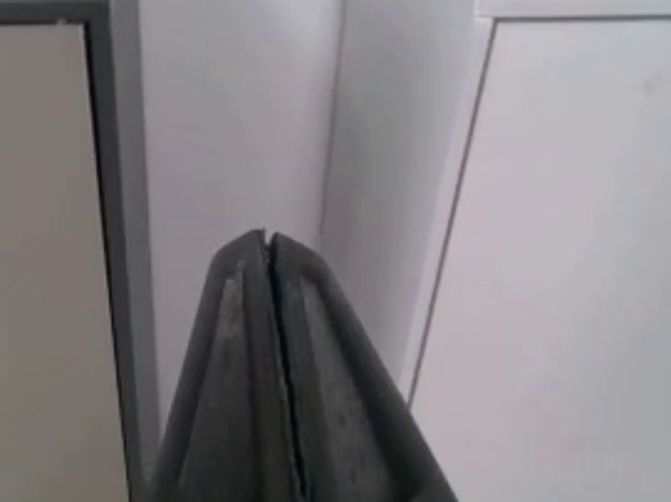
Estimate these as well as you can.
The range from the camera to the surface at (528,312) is 46.2 cm.
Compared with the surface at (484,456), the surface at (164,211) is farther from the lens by 16.1 cm.
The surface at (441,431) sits 51.2 cm from the camera.
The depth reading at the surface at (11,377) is 42.6 cm.
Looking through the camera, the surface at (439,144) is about 41.2 cm away.
